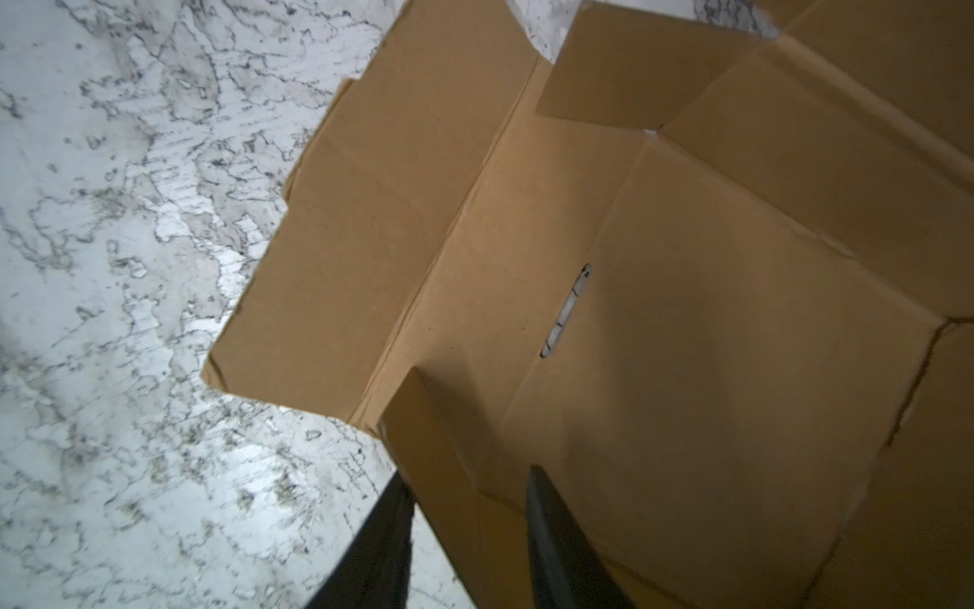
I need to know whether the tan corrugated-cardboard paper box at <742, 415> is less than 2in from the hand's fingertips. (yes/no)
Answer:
No
